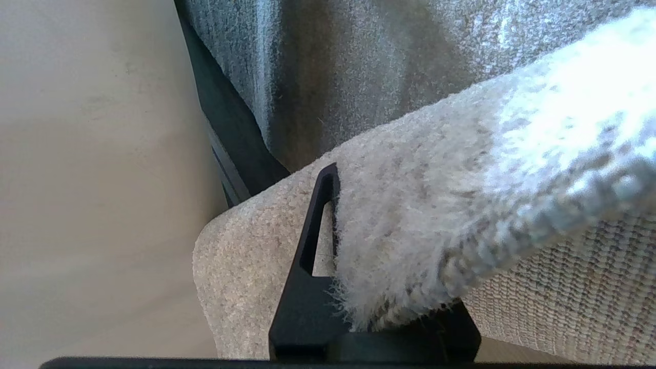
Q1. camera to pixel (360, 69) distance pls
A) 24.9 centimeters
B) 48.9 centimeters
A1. A

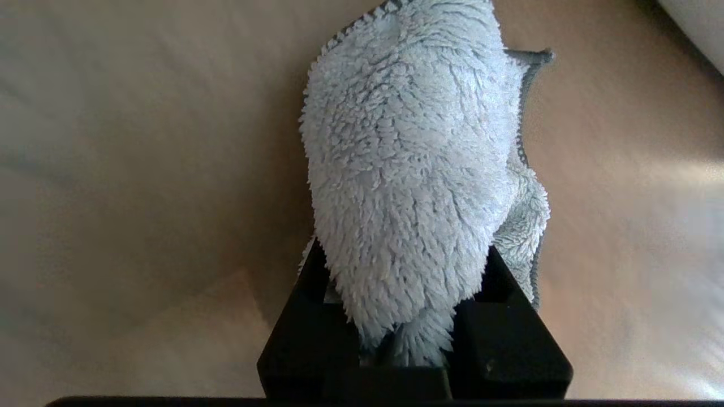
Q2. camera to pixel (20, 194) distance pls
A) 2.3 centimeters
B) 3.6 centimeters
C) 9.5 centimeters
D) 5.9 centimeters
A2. C

